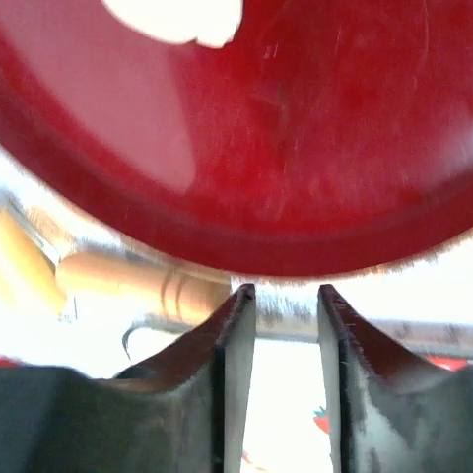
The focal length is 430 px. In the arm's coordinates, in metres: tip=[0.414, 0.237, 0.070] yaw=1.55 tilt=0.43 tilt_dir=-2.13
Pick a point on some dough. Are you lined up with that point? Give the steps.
Dough: at (178, 22)
Going straight down, the gripper lands at: (334, 209)
Gap right in the image ≈ -0.065 m
Gap up in the image ≈ 0.074 m
Image right, in the arm's axes = (cos(yaw), sin(yaw)) = (cos(1.55), sin(1.55)) = (0.021, 1.000)
Image up, in the arm's axes = (-sin(yaw), cos(yaw)) = (-1.000, 0.021)
Move = gap right × image right + gap up × image up = -0.065 × (0.021, 1.000) + 0.074 × (-1.000, 0.021) = (-0.075, -0.063) m
Goal = tip + move = (0.414, 0.237) + (-0.075, -0.063) = (0.339, 0.174) m
Distance to move = √((-0.075)² + (-0.063)²) = 0.098 m
Lined up (within 0.02 m)? 0.098 ≥ 0.02, so no
